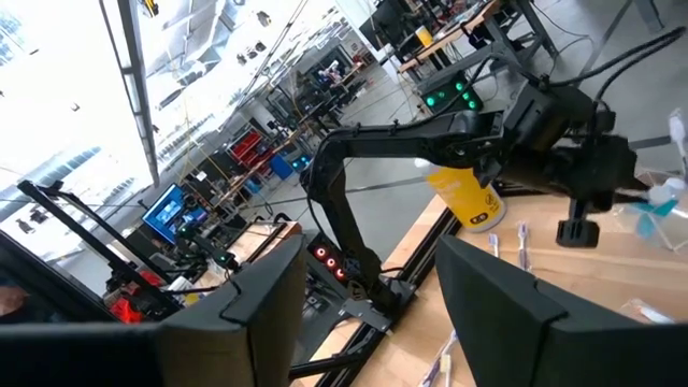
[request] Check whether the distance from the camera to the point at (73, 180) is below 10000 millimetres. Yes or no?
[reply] Yes.
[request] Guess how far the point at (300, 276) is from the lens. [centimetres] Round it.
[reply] The depth is 9 centimetres.
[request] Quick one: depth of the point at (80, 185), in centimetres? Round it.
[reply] Around 460 centimetres.
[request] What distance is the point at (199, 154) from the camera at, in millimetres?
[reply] 5183 millimetres from the camera.
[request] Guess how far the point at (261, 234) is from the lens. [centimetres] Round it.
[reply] Somewhere near 227 centimetres.
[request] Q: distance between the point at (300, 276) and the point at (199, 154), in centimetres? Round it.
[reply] The distance is about 554 centimetres.
